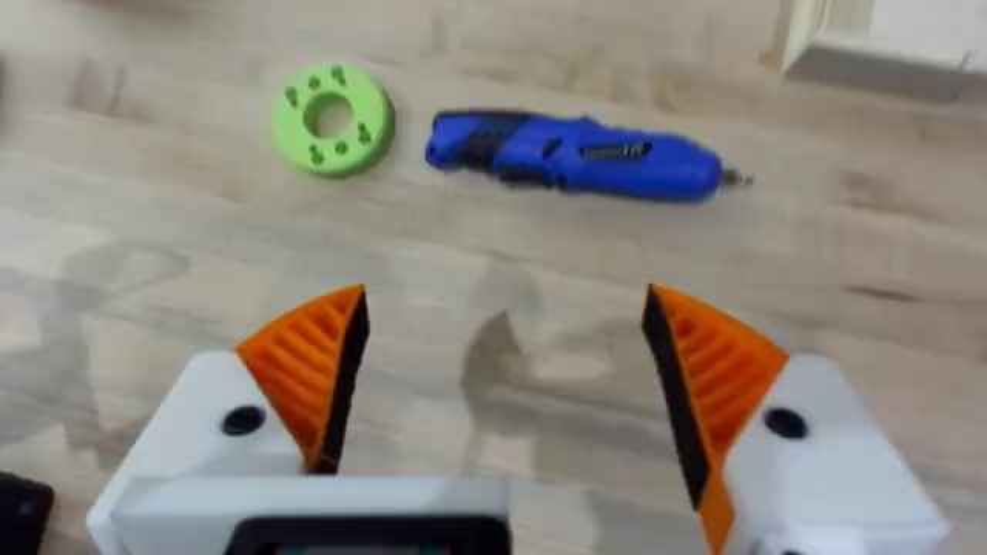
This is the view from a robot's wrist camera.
| width across the green disc | 90 mm. |
